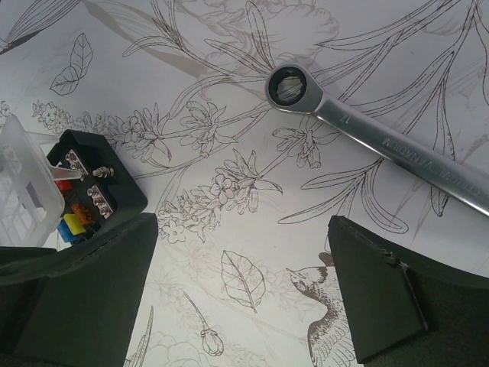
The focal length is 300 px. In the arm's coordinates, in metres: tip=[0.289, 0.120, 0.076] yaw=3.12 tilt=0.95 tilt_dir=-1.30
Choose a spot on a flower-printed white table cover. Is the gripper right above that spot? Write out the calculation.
Flower-printed white table cover: at (243, 180)
Going straight down, the gripper lands at: (275, 211)
Error right in the picture ≈ -0.025 m
Error up in the picture ≈ 0.023 m
Picture right, in the arm's axes = (cos(yaw), sin(yaw)) = (cos(3.12), sin(3.12)) = (-1.000, 0.022)
Picture up, in the arm's axes = (-sin(yaw), cos(yaw)) = (-0.022, -1.000)
Move = error right × picture right + error up × picture up = -0.025 × (-1.000, 0.022) + 0.023 × (-0.022, -1.000) = (0.024, -0.024) m
Goal = tip + move = (0.289, 0.120) + (0.024, -0.024) = (0.313, 0.096) m
Distance to move = √(0.024² + (-0.024)²) = 0.034 m
Lined up (within 0.02 m)? 0.034 ≥ 0.02, so no
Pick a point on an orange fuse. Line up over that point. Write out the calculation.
Orange fuse: at (80, 210)
Going straight down, the gripper lands at: (275, 211)
Error right in the picture ≈ -0.157 m
Error up in the picture ≈ -0.001 m
Picture right, in the arm's axes = (cos(yaw), sin(yaw)) = (cos(3.12), sin(3.12)) = (-1.000, 0.022)
Picture up, in the arm's axes = (-sin(yaw), cos(yaw)) = (-0.022, -1.000)
Move = error right × picture right + error up × picture up = -0.157 × (-1.000, 0.022) + (-0.001) × (-0.022, -1.000) = (0.157, -0.002) m
Goal = tip + move = (0.289, 0.120) + (0.157, -0.002) = (0.446, 0.118) m
Distance to move = √(0.157² + (-0.002)²) = 0.157 m
Lined up already (within 0.02 m)? 0.157 ≥ 0.02, so no
